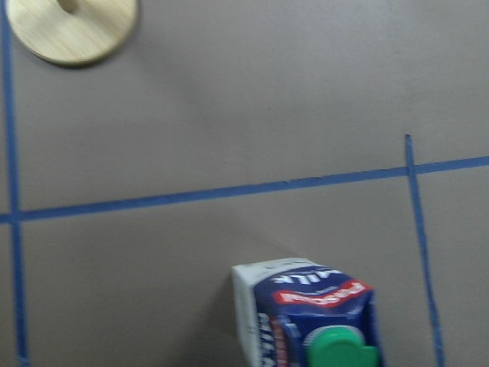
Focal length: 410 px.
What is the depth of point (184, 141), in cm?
41.6
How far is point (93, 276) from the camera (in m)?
0.392
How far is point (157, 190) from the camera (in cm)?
40.8
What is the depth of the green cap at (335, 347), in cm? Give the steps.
Real size ≈ 4.0 cm
Edges: (308, 347), (374, 347)
Apparent size = 374 − 308 = 66 px
Distance = focal length × real size ÷ apparent size = 410 × 4.0 ÷ 66 = 24.8 cm
